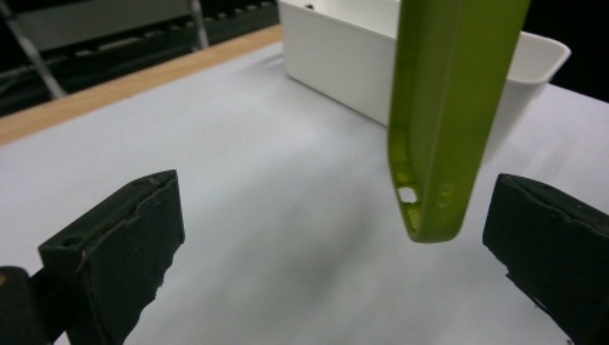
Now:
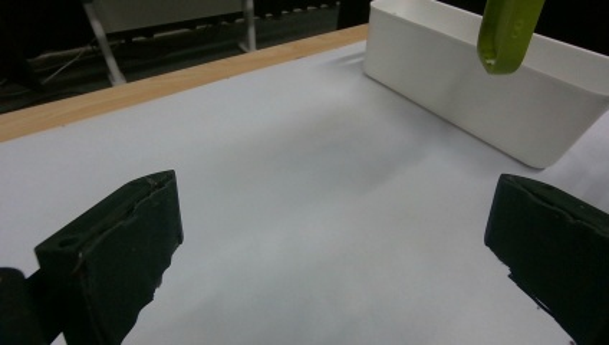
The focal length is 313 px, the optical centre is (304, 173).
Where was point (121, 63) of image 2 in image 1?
[64, 82]
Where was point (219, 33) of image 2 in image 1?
[170, 39]
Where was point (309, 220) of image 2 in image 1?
[203, 269]
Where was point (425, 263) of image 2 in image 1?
[340, 308]
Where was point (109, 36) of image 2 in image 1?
[46, 54]
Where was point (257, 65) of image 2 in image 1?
[173, 76]
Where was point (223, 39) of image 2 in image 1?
[175, 45]
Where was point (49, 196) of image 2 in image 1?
out of view
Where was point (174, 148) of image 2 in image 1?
[50, 194]
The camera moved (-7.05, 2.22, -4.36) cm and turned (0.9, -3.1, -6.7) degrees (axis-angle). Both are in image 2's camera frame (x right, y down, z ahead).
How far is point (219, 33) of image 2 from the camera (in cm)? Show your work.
In image 1: (170, 39)
Lens distortion: small
Without the rotation = (170, 39) rotated by (-0.9, 3.1, 6.7) degrees = (206, 34)
Parallax in x = 206 - 219 = -13 px
Pixels from centre = 206 - 304 = -98 px
Depth = (focal length * move right - pixels from centre * move ahead) / parallax = (313 * (-7.05) - (-98) * (-4.36)) / (-13) = (-2206.65 - 427.28) / (-13) = -2633.93 / (-13) = 202.6 cm
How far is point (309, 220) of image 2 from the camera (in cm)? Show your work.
In image 1: (203, 269)
Lens distortion: small
Without the rotation = (203, 269) rotated by (-0.9, 3.1, 6.7) degrees = (210, 261)
Parallax in x = 210 - 309 = -99 px
Pixels from centre = 210 - 304 = -94 px
Depth = (focal length * move right - pixels from centre * move ahead) / parallax = (313 * (-7.05) - (-94) * (-4.36)) / (-99) = (-2206.65 - 409.84) / (-99) = -2616.49 / (-99) = 26.4 cm
